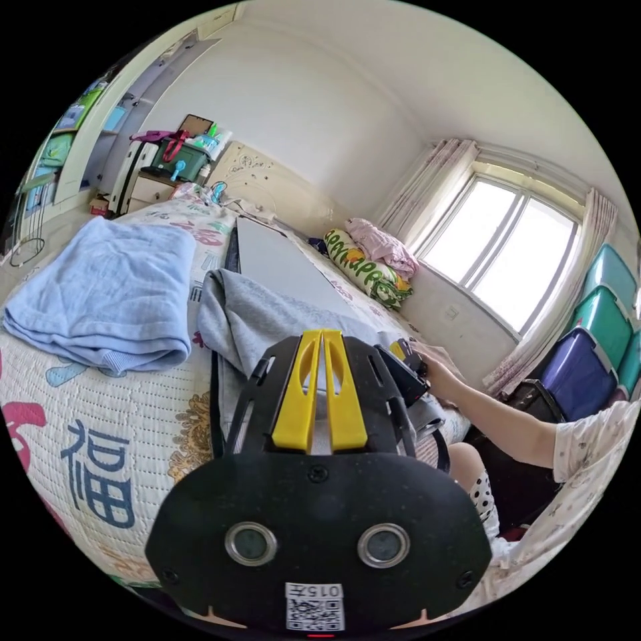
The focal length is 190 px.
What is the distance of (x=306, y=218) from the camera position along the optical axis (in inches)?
92.11

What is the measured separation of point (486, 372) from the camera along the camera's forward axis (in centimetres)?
127.1

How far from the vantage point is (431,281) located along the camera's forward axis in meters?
1.863

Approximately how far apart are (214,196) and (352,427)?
2056mm

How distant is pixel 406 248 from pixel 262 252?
165.6 cm

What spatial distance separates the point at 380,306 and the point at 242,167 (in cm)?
229.5

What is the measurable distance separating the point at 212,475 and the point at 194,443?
18.5cm

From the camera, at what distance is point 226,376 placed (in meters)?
0.239

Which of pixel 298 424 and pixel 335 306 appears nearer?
pixel 298 424

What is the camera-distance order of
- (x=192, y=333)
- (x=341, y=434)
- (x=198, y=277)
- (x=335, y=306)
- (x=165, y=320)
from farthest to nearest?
1. (x=335, y=306)
2. (x=198, y=277)
3. (x=192, y=333)
4. (x=165, y=320)
5. (x=341, y=434)

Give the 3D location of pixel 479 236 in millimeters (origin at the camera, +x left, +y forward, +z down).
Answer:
(-1948, 1682, -1120)

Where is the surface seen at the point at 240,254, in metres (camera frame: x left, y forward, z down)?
(0.316, 0.632, -0.269)

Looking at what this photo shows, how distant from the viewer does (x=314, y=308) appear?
1.777 feet

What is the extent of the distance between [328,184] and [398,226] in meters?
1.137

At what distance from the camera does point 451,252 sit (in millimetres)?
1978

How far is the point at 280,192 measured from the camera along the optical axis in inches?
78.94

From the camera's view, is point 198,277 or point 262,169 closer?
point 198,277

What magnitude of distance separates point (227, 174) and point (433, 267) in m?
2.752

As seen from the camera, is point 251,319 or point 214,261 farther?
point 214,261

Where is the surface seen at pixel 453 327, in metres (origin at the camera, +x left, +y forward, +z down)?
(-1.300, 1.609, 0.012)

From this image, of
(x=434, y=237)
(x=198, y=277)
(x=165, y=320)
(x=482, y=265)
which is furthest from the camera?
(x=434, y=237)

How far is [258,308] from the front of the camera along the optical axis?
355mm

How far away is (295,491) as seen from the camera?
0.133 feet
